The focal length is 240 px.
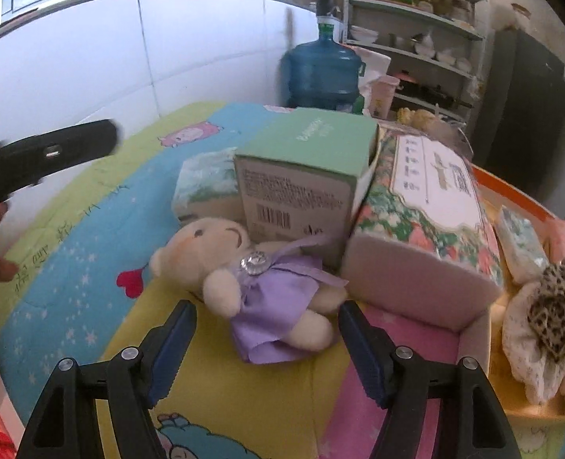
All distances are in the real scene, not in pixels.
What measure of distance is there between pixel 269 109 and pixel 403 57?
180.6 cm

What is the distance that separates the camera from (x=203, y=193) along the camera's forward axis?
15.1 cm

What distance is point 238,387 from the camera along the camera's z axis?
9.8 cm

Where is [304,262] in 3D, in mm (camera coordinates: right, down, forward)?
(12, 17, 127)

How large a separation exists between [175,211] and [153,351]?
0.344 ft

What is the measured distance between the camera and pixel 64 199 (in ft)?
0.693

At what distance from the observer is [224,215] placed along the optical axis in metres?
0.159

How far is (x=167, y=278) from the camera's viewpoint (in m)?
0.117

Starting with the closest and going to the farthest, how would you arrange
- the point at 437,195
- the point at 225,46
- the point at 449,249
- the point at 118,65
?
the point at 449,249, the point at 437,195, the point at 118,65, the point at 225,46

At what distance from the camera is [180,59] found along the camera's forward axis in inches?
13.82

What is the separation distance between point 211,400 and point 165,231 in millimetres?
124

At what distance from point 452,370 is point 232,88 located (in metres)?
0.650

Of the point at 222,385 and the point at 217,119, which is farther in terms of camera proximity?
the point at 217,119

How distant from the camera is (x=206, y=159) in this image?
187mm

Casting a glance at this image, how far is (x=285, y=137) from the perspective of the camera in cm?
12.8

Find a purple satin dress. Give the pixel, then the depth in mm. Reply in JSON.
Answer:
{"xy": [259, 281], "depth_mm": 106}

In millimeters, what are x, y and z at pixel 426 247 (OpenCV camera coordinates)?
(59, 7, 87)

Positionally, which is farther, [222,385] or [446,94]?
[446,94]
